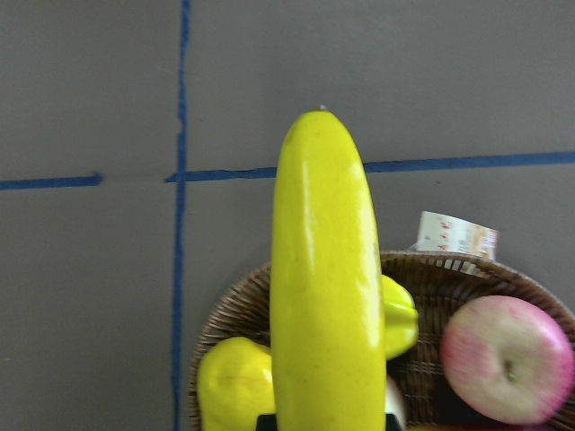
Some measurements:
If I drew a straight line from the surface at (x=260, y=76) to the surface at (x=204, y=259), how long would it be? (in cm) 18.9
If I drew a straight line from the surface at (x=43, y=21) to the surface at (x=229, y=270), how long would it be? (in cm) 36.0
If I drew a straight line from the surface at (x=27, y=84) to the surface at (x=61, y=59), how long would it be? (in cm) 4.8
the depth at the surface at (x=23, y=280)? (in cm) 42.5
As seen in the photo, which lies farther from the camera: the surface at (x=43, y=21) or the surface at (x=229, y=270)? surface at (x=43, y=21)
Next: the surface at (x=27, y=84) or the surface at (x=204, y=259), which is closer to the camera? surface at (x=204, y=259)
